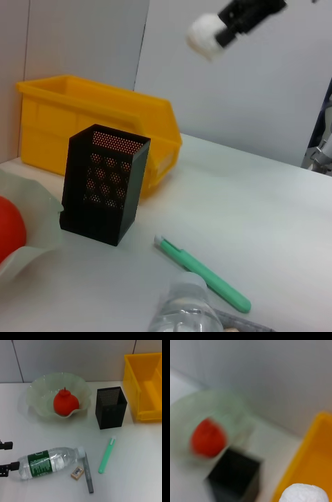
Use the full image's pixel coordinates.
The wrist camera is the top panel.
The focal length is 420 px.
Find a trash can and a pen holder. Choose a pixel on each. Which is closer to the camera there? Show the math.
Trash can: pixel (92, 117), depth ≈ 55.9 cm
Pen holder: pixel (103, 185), depth ≈ 44.7 cm
Depths: 44.7 < 55.9
Closer: pen holder
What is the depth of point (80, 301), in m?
0.376
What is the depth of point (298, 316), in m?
0.413
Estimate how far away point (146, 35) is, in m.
0.946
